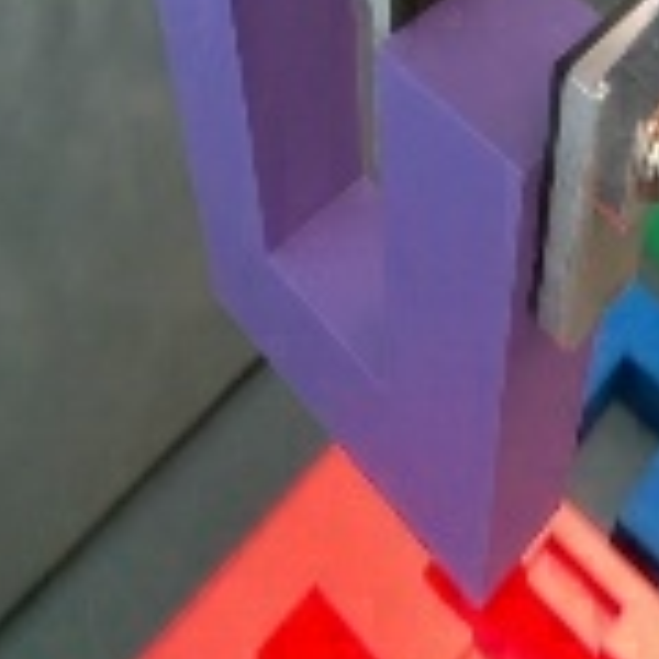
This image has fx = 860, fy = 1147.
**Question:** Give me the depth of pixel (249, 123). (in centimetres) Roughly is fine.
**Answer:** I'd say 19 centimetres.

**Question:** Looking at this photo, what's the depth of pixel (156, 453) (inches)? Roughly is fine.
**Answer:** Around 18 inches.

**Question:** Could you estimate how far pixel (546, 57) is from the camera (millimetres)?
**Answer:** Around 137 millimetres.

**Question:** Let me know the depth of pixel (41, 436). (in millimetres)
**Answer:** It's roughly 439 millimetres from the lens.

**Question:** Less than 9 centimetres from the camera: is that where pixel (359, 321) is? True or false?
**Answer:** false

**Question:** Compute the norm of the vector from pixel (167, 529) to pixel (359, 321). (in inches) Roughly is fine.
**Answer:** I'd say 11 inches.

